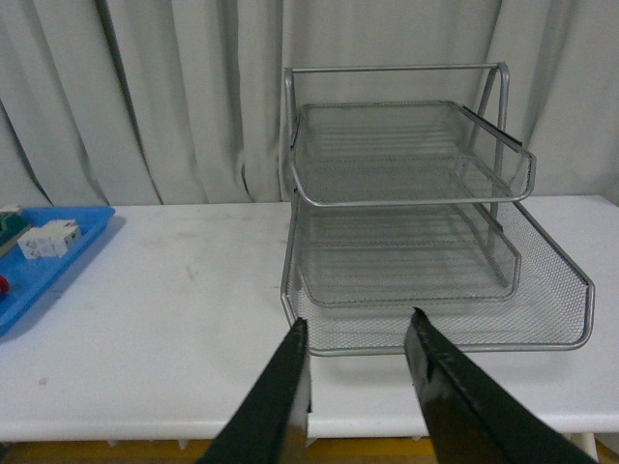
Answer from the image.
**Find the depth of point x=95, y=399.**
39.1 centimeters

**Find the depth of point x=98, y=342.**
45.7 centimeters

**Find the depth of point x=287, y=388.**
7.4 centimeters

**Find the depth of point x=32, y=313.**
50.2 centimeters

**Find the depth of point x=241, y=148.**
69.1 centimeters

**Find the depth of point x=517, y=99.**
63.0 centimeters

